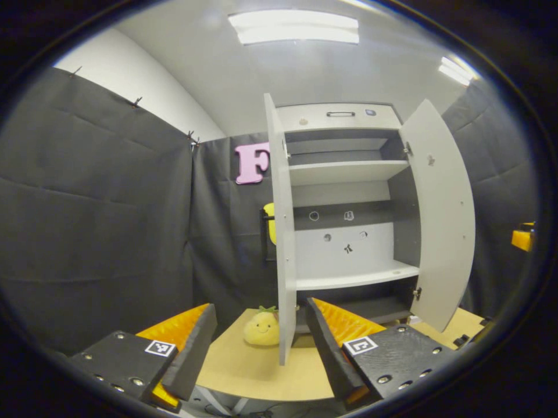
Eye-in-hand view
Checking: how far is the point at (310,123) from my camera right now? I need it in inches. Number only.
16.3
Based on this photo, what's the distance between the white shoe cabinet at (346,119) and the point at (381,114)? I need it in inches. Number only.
4.3
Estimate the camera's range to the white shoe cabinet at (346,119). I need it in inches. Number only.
15.6
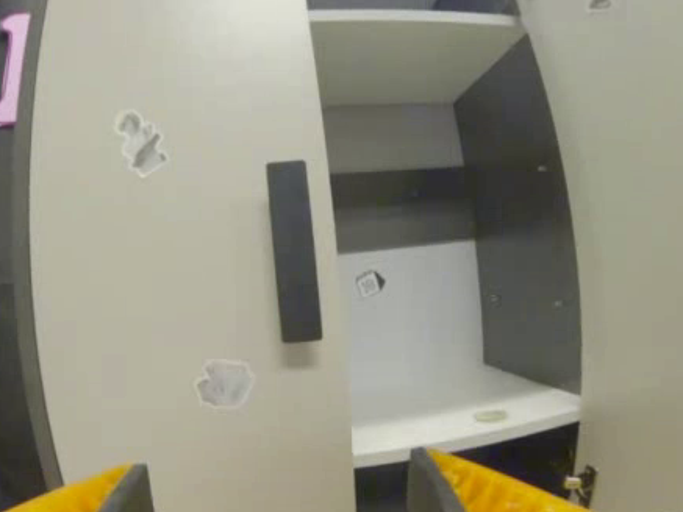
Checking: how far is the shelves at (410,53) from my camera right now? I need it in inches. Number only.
21.1
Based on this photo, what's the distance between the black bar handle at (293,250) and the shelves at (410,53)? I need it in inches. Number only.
13.0
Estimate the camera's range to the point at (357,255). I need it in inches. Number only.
27.5
